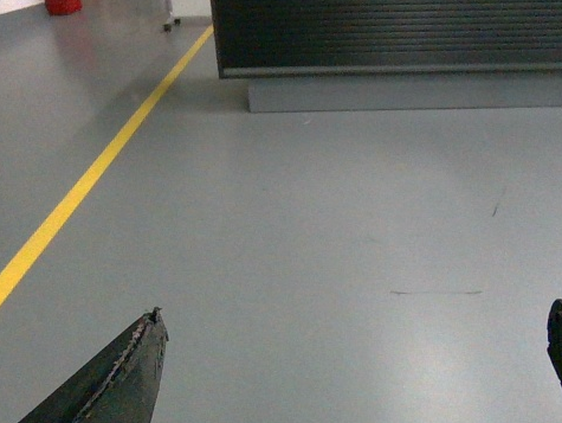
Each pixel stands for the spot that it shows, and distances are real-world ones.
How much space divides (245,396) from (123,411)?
74.5 cm

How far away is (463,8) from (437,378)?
1.304m

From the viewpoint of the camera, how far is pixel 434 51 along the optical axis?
165.2 centimetres

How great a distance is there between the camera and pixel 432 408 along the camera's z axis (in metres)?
0.732

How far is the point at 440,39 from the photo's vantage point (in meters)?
1.633

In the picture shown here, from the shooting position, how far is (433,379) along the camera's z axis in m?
0.780

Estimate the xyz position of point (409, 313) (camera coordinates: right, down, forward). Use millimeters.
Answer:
(251, 198, 914)

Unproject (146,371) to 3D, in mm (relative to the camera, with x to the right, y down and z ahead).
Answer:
(-25, 30, 91)

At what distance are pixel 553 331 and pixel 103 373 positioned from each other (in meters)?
0.086

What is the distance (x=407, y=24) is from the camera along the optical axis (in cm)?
161.0

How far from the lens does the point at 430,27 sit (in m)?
1.618

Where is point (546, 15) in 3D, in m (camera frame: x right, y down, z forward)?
(0.902, -0.667, 1.555)

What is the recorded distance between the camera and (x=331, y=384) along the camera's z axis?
2.581 ft

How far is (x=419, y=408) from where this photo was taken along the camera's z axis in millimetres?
734

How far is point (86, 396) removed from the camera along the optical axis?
3.00 inches
